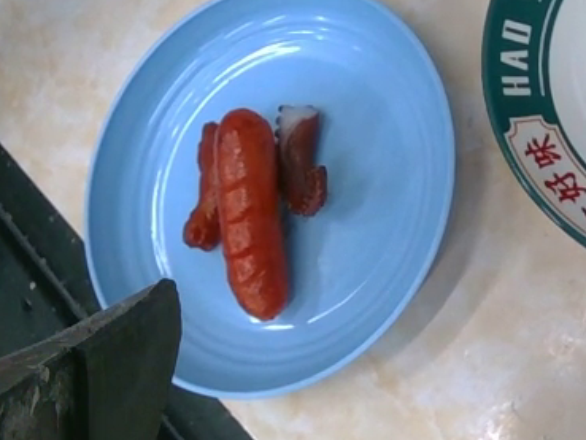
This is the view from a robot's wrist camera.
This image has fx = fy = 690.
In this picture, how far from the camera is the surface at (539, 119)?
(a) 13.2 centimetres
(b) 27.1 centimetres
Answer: b
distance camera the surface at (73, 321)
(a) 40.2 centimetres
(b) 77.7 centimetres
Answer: a
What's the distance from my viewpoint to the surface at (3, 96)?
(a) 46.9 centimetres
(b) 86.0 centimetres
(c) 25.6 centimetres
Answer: a
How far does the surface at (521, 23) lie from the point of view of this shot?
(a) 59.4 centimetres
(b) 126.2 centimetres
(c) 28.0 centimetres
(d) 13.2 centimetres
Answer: c
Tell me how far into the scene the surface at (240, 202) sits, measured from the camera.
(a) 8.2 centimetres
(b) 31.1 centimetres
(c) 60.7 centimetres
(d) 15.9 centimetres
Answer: b
